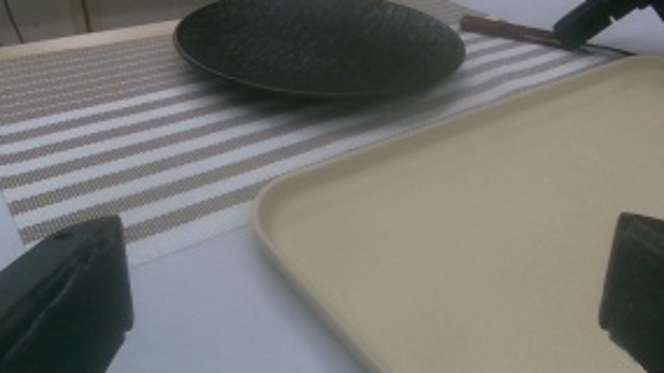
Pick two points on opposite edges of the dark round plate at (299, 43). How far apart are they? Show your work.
Real size ≈ 20.4 cm
Edge pixels: (175, 43), (460, 43)
Size in pixels = 460 − 175 = 285 px
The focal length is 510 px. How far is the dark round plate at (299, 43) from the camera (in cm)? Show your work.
Distance = focal length × real size ÷ size in pixels = 510 × 20.4 ÷ 285 = 36.5 cm
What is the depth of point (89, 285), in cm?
7.7
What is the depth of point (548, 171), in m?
0.277
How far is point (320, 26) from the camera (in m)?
0.418
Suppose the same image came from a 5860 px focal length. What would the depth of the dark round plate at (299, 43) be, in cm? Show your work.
Distance = focal length × real size ÷ size in pixels = 5860 × 20.4 ÷ 285 = 419.5 cm
